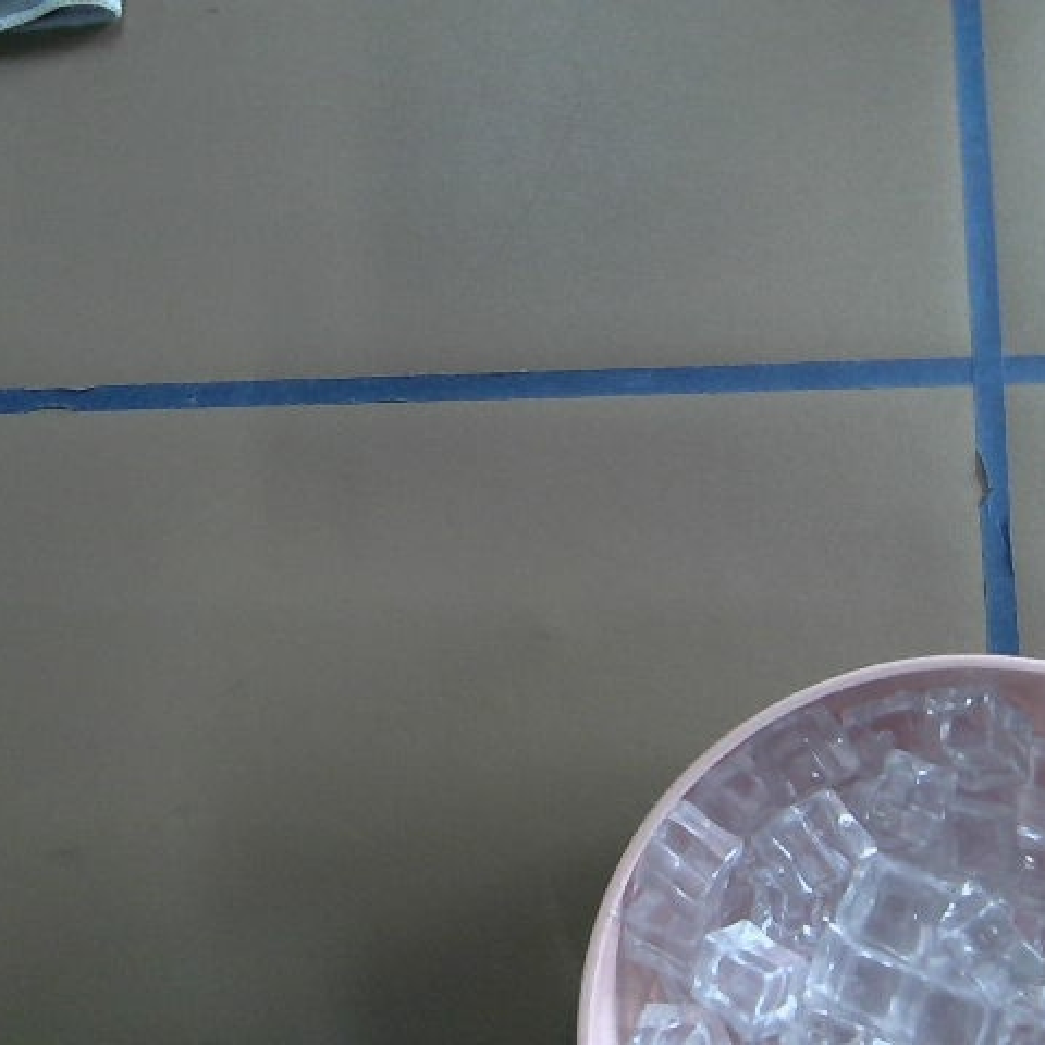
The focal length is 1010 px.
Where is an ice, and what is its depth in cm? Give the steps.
Location: (806, 850)
Opposite edges: (760, 924), (841, 802)
Size in the image = √((841 - 760)² + (924 - 802)²) = 146 px
Physical size ≈ 4.3 cm
Depth = focal length · physical size / size in the image = 1010 · 4.3 / 146 = 29.7 cm
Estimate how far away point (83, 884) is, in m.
0.37
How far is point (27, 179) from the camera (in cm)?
40.5
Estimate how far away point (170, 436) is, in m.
0.39
